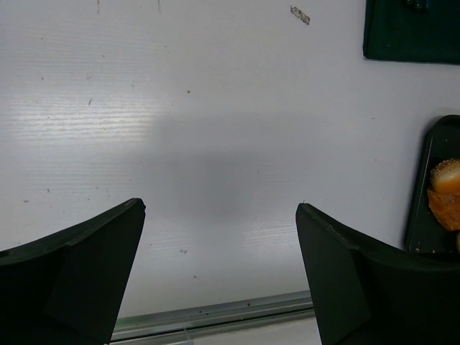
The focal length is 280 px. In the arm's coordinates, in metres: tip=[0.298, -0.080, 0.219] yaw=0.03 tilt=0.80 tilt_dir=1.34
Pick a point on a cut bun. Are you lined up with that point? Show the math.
Cut bun: pixel (446, 172)
Going straight down, the gripper lands at: (181, 168)
Gap right in the picture ≈ 0.375 m
Gap up in the picture ≈ -0.008 m
Picture right, in the arm's axes = (cos(yaw), sin(yaw)) = (cos(0.03), sin(0.03)) = (1.000, 0.030)
Picture up, in the arm's axes = (-sin(yaw), cos(yaw)) = (-0.030, 1.000)
Move = gap right · picture right + gap up · picture up = 0.375 · (1.000, 0.030) + (-0.008) · (-0.030, 1.000) = (0.375, 0.003) m
Target = tip + move = (0.298, -0.080) + (0.375, 0.003) = (0.673, -0.077) m
Distance to move = √(0.375² + 0.003²) = 0.375 m
Lined up (within 0.02 m)? 0.375 ≥ 0.02, so no
